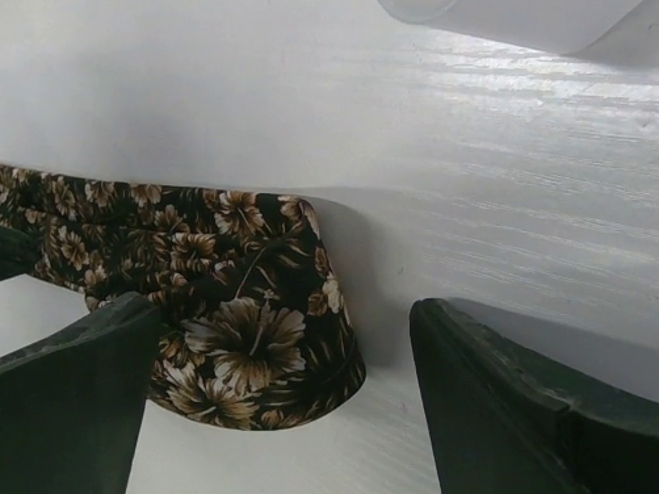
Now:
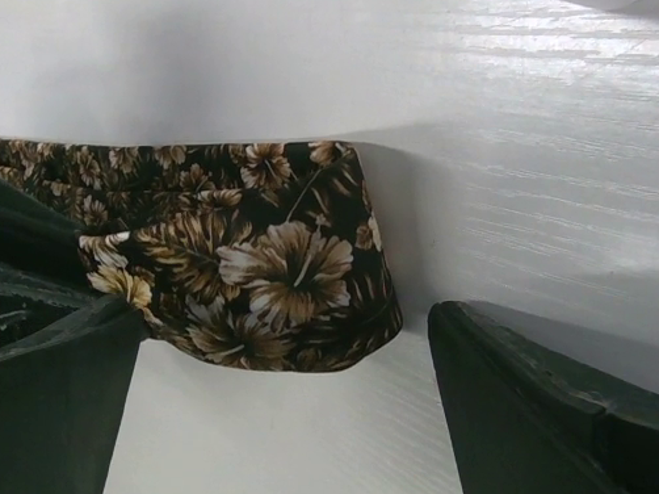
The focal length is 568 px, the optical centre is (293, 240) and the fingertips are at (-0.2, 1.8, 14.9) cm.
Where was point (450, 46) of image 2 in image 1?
[417, 82]
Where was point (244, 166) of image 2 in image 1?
[218, 211]
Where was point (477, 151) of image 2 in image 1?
[442, 183]
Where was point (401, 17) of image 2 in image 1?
[370, 53]
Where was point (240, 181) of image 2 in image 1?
[214, 226]
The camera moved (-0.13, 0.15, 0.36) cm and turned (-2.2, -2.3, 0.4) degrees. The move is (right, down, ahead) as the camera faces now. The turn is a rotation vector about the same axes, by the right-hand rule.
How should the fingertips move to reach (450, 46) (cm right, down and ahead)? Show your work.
Match in image 1: (417, 82)
Lens distortion: small, but there's too little parallax to triangulate reliably
Depth by eye ≈ 13.8 cm
Right of the camera = (x - centre x) · depth / focal length = (450 - 293) · 13.8 / 568 = 3.8 cm
Down from the camera = (y - centre y) · depth / focal length = (46 - 240) · 13.8 / 568 = -4.7 cm
From the fingertips = (right, down, depth) - fingertips = (3.8, -4.7, 13.8) - (-0.2, 1.8, 14.9) = (4.0, -6.5, -1.1) cm
Between the fingers? no
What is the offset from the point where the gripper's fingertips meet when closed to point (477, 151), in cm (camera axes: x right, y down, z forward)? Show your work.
Match in image 1: (442, 183)
Lens distortion: small
With the camera's turn undone = (442, 183) rotated by (2.2, 2.3, -0.4) degrees = (467, 159)
Shift in x = 467 - 477 = -10 px
Pixels from centre = 467 - 293 = 174 px
Depth = (focal length · move right - pixels from centre · move ahead) / shift = (568 · (-0.13) - 174 · 0.36) / (-10) = (-73.84 - 62.64) / (-10) = -136.48 / (-10) = 13.6 cm
Right of the camera = (x - centre x) · depth / focal length = (477 - 293) · 13.6 / 568 = 4.4 cm
Down from the camera = (y - centre y) · depth / focal length = (151 - 240) · 13.6 / 568 = -2.1 cm
From the fingertips = (right, down, depth) - fingertips = (4.4, -2.1, 13.6) - (-0.2, 1.8, 14.9) = (4.6, -3.9, -1.3) cm
Between the fingers? no
